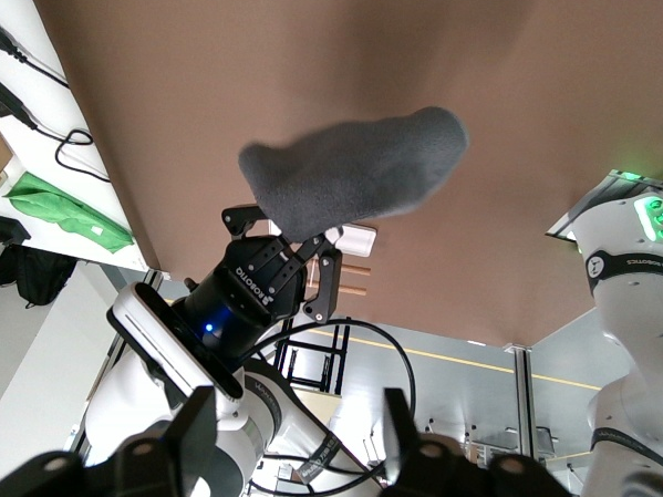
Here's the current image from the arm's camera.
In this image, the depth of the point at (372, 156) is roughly 33.5 cm.
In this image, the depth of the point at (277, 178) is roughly 33.9 cm.
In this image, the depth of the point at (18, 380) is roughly 242.3 cm.
